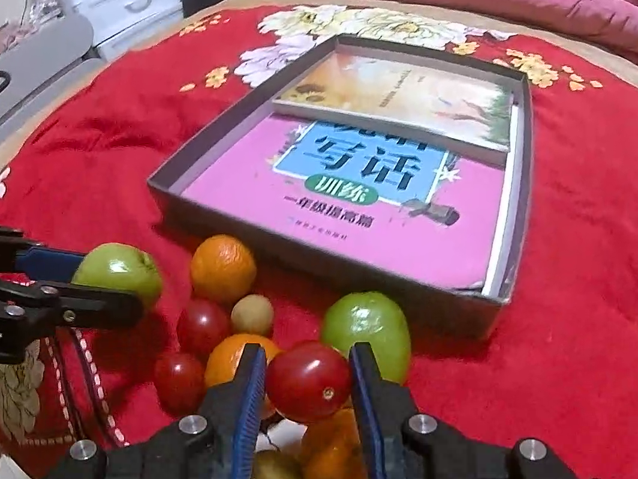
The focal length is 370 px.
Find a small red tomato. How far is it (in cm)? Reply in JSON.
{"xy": [308, 379], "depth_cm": 10.6}
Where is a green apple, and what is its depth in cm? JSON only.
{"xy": [115, 265], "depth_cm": 16.1}
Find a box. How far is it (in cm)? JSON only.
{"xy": [391, 206], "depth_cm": 23.1}
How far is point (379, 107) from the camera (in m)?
0.292
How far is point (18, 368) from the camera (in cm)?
19.5
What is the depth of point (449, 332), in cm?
17.5
